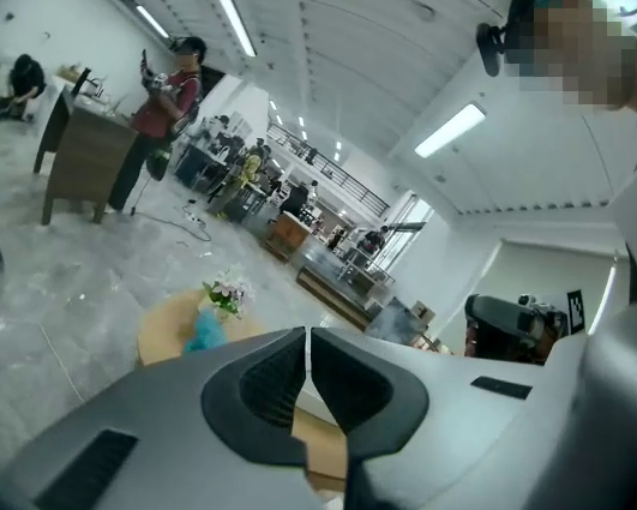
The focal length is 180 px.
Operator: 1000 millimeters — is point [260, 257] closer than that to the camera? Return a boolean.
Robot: False
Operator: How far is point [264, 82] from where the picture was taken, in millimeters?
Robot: 2786
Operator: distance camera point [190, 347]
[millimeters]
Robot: 411
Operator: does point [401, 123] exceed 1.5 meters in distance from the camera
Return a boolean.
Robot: True
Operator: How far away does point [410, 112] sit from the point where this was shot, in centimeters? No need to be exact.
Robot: 186
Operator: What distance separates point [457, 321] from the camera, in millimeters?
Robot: 2234
